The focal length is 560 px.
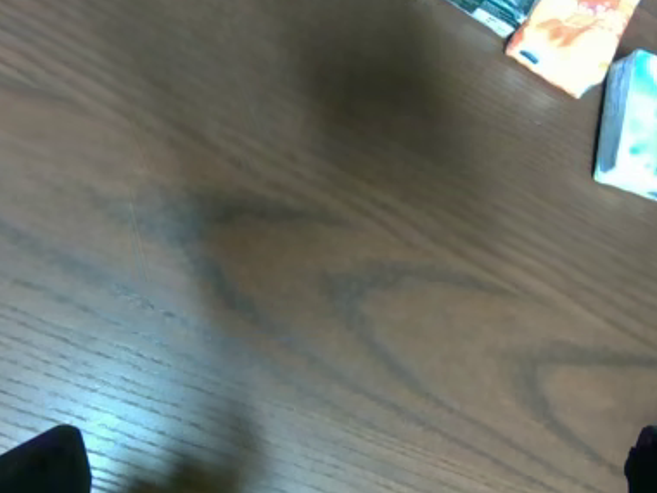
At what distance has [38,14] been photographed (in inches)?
10.48

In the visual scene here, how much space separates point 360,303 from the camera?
0.939ft

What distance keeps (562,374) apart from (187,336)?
0.671 ft

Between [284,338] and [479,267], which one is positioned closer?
[284,338]

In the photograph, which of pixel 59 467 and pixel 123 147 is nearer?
pixel 59 467

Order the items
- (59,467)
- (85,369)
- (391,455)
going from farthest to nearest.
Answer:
(391,455) > (85,369) > (59,467)

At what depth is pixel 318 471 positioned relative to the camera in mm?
274

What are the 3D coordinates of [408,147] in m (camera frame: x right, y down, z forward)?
(0.043, -0.052, 0.300)

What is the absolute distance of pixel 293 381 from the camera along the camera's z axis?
0.904 ft

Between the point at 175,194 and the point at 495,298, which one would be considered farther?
the point at 495,298

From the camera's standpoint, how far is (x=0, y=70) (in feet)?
0.85

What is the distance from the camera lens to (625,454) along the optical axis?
1.023ft

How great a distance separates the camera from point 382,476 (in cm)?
28.1

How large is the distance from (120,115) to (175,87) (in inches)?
1.15

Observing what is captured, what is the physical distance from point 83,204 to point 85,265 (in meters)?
0.03

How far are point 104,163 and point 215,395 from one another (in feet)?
0.39

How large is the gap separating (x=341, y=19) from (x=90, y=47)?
124 millimetres

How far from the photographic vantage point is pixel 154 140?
272 mm

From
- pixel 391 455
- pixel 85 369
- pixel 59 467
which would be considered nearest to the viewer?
pixel 59 467

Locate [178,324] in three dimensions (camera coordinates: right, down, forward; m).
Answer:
(-0.070, 0.037, 0.267)

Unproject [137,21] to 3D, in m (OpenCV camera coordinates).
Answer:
(-0.091, -0.108, 0.275)

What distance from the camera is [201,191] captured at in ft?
0.90

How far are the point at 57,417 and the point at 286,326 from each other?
0.11 m
